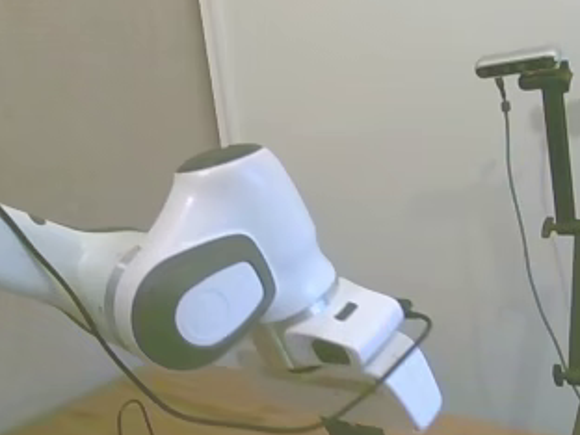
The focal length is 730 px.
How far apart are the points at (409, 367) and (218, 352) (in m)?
0.148
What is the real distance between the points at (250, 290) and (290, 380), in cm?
15.5
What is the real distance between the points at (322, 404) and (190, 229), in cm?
21.1
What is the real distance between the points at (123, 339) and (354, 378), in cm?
18.6
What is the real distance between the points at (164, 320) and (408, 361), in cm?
18.9
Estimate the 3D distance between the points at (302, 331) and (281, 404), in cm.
14.2
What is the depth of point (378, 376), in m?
0.543
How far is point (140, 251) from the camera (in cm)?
51.7
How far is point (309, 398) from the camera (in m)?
0.639
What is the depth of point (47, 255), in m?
0.560
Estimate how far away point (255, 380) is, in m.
0.682
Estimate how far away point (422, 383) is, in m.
0.559
